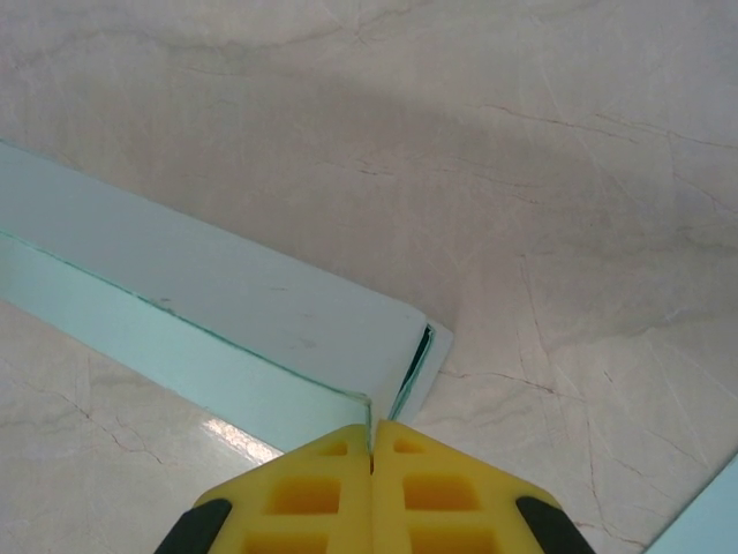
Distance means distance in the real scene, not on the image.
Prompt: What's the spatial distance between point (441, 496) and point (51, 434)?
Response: around 0.263 m

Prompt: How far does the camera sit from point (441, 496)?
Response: around 0.071 m

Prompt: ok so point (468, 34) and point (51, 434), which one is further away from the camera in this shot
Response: point (51, 434)

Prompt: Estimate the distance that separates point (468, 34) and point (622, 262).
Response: around 0.124 m

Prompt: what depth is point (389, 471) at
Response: around 0.070 m

